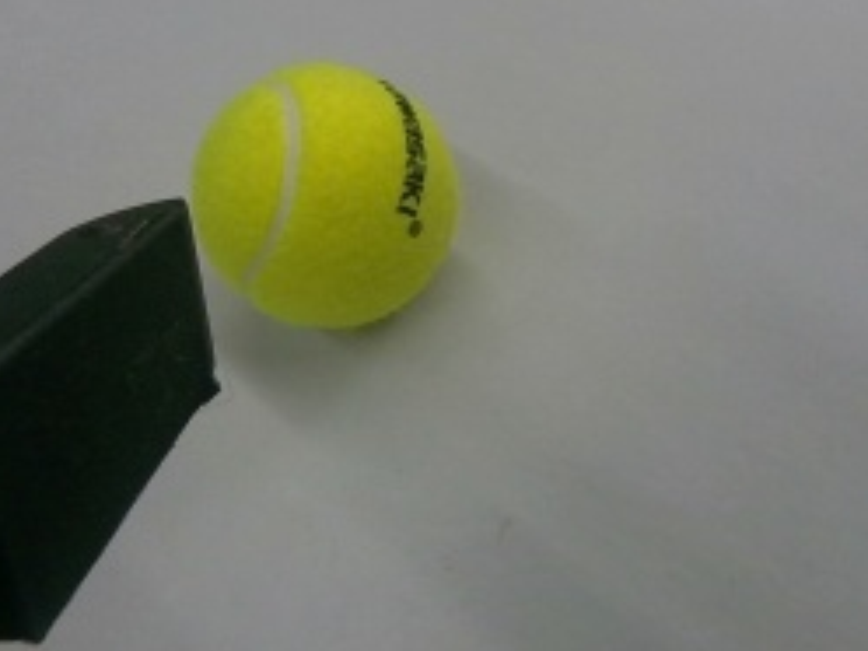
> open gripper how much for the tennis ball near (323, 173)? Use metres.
~0.061 m
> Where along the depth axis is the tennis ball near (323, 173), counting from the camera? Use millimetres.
~168 mm
